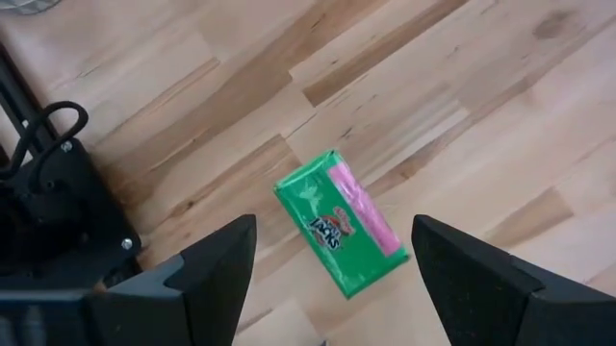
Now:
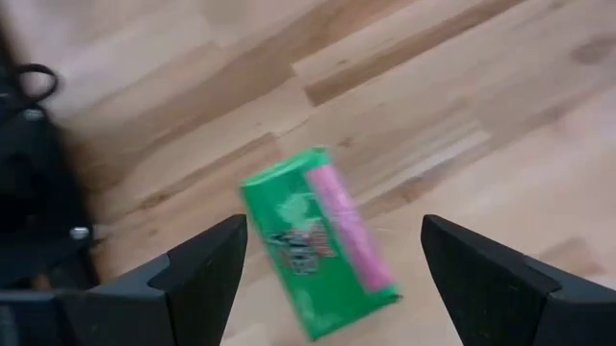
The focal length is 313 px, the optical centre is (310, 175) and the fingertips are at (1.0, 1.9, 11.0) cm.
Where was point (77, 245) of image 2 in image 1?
[126, 255]
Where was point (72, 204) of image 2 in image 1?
[116, 219]
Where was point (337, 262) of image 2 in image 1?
[359, 237]
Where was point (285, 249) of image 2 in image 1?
[317, 232]
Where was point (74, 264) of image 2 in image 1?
[125, 271]
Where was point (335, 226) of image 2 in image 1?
[354, 210]
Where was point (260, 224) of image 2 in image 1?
[294, 216]
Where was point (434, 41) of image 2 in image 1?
[414, 33]
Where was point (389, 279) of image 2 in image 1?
[400, 244]
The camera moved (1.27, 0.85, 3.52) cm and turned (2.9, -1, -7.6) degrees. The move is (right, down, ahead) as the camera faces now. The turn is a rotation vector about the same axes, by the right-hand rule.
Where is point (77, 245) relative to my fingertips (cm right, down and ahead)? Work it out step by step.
Same point in image 1: (126, 255)
Lens distortion: small
Without the rotation = (126, 255) rotated by (-2.9, 1, 7.6) degrees = (121, 246)
Disparity in x = 121 - 77 = 44 px
Pixels from centre = 121 - 310 = -189 px
Depth = (focal length · move right - pixels from centre · move ahead) / disparity = (313 · 1.27 - (-189) · 3.52) / 44 = (397.51 - (-665.28)) / 44 = 1062.79 / 44 = 24.2 cm
Right of the camera ≈ -18.3 cm
Down from the camera ≈ 5.5 cm
From the fingertips = (right, down, depth) - fingertips = (-18.3, 5.5, 24.2) - (1.0, 1.9, 11.0) = (-19.3, 3.6, 13.2) cm
Would the fingertips close on that exact spot? no
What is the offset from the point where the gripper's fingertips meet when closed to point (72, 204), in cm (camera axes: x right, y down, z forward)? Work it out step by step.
Same point in image 1: (116, 219)
Lens distortion: small
Without the rotation = (116, 219) rotated by (-2.9, 1, 7.6) degrees = (117, 209)
Disparity in x = 117 - 72 = 45 px
Pixels from centre = 117 - 310 = -193 px
Depth = (focal length · move right - pixels from centre · move ahead) / disparity = (313 · 1.27 - (-193) · 3.52) / 45 = (397.51 - (-679.36)) / 45 = 1076.87 / 45 = 23.9 cm
Right of the camera ≈ -18.4 cm
Down from the camera ≈ 2.2 cm
From the fingertips = (right, down, depth) - fingertips = (-18.4, 2.2, 23.9) - (1.0, 1.9, 11.0) = (-19.4, 0.3, 12.9) cm
Would the fingertips close on that exact spot? no
